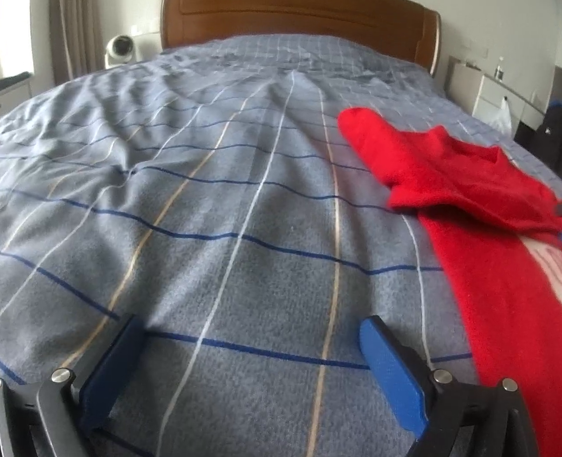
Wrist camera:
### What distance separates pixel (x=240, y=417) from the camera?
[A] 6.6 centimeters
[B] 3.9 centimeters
[A] 6.6 centimeters

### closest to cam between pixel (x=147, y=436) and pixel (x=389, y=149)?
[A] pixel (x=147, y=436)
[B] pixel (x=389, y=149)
[A] pixel (x=147, y=436)

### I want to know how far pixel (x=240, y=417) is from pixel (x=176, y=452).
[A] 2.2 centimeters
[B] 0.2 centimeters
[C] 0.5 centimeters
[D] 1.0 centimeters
[A] 2.2 centimeters

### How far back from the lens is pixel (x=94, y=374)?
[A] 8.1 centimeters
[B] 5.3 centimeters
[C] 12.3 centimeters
[B] 5.3 centimeters

